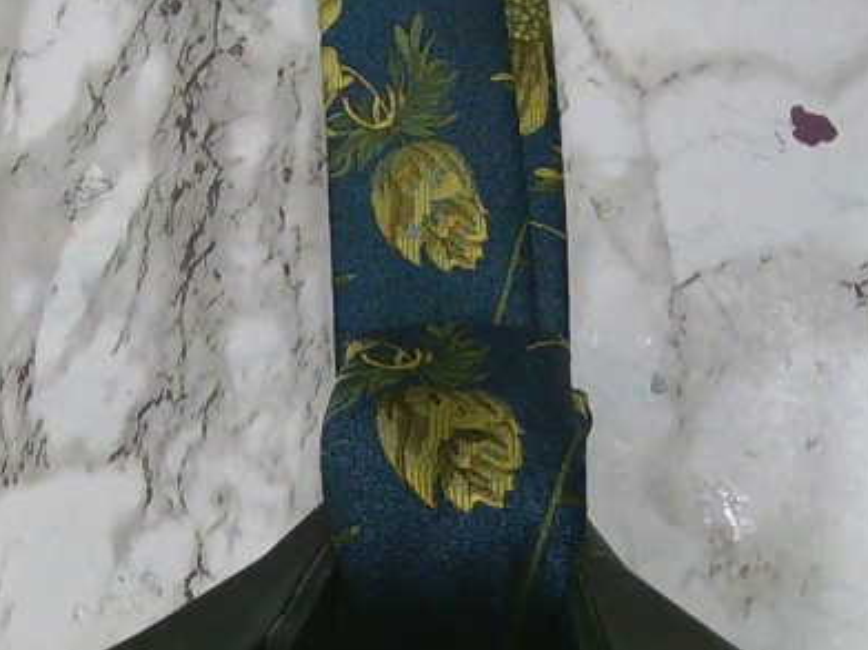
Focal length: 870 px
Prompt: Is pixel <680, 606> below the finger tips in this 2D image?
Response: yes

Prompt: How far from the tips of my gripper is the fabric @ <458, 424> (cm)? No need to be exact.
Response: approx. 4 cm

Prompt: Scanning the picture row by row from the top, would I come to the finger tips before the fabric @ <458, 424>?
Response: no

